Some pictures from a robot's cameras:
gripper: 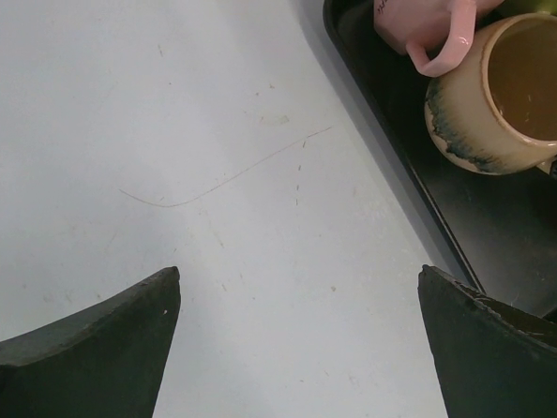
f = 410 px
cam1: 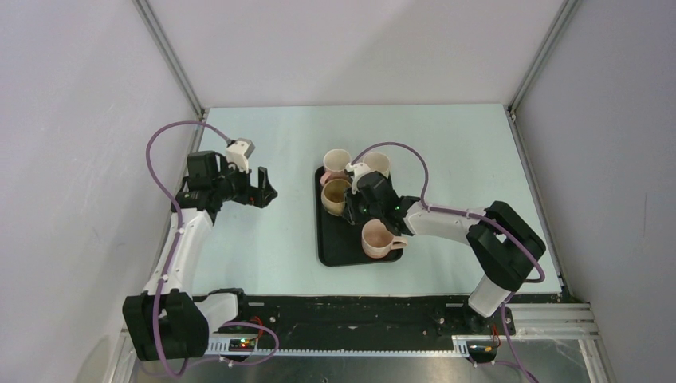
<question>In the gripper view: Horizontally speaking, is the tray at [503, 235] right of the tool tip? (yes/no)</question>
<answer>yes</answer>
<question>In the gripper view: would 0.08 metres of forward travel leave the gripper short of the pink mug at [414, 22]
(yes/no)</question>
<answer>yes</answer>
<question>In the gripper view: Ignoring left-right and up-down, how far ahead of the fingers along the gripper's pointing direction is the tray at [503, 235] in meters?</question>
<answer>0.133 metres</answer>
